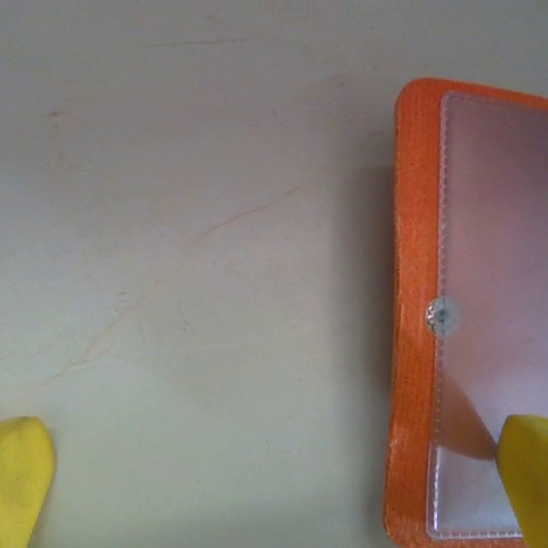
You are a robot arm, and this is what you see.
Measured at the fingertips, my distance to the card holder @ <515, 287> is 6.2 centimeters.
